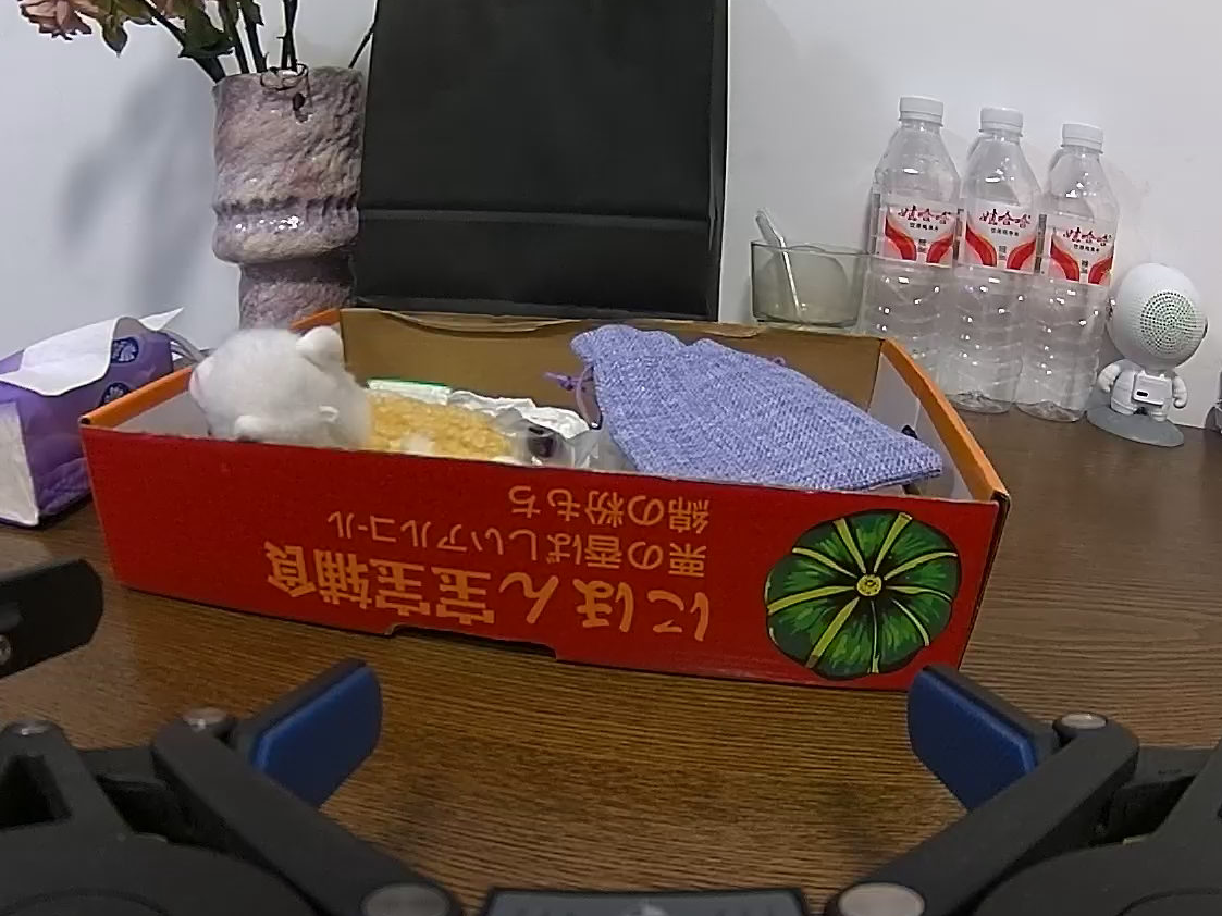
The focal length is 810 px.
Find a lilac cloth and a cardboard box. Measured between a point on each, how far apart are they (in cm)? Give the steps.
Lilac cloth: pixel (689, 412), depth ~ 30.7 cm
Cardboard box: pixel (604, 569), depth ~ 24.5 cm
Offset in the image plane ~ 6.0 cm
Depth offset = 30.7 - 24.5 = 6.2 cm
Distance = sqrt(offset in the image plane**2 + depth offset**2) = sqrt(6.0**2 + 6.2**2) = 8.6 cm
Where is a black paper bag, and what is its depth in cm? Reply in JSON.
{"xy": [550, 102], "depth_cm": 49.9}
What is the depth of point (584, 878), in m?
0.18
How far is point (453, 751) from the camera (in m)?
0.22
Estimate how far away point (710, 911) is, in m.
0.06
